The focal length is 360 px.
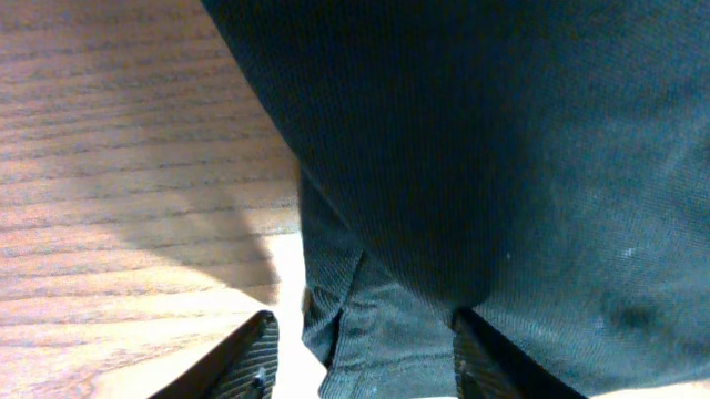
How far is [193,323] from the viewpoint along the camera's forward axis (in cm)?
10.6

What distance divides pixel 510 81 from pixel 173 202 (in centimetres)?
8.0

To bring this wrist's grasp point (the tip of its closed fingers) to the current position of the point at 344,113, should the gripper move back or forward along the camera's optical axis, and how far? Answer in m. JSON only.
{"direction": "back", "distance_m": 0.021}

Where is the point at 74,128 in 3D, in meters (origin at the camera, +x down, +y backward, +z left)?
(-0.015, -0.076, 0.060)

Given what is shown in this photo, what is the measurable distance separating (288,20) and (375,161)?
0.033 m

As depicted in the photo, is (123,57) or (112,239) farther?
(112,239)

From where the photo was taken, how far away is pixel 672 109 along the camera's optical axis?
7.6cm

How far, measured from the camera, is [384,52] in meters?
0.069

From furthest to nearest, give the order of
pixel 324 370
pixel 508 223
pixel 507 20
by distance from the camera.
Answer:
pixel 324 370, pixel 508 223, pixel 507 20

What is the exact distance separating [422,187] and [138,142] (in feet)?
0.209

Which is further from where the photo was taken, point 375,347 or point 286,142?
point 375,347

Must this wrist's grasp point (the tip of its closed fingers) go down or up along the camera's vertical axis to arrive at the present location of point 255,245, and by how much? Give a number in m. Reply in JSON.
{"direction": "up", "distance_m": 0.022}

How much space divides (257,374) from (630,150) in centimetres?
10.4

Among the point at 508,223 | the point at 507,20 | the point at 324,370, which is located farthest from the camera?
the point at 324,370

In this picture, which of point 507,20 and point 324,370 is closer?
point 507,20

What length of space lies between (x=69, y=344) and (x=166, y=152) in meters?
0.077

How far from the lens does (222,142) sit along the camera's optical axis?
0.079 m

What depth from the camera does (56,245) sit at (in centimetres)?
9.1

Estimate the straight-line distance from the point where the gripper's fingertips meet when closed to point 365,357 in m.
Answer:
0.018

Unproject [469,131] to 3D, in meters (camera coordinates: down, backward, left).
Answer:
(-0.015, -0.077, -0.024)

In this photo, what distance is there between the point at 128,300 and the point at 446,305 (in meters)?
0.089

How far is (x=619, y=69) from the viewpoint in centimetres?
7.2

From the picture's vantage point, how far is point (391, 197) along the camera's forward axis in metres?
0.084

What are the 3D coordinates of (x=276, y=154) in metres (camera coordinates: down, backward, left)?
(-0.010, -0.081, 0.018)

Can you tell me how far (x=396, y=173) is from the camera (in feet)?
0.267

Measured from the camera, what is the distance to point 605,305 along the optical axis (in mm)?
103

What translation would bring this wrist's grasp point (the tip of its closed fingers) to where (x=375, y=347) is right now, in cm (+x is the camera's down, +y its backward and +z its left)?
(1.0, -1.0, -0.6)
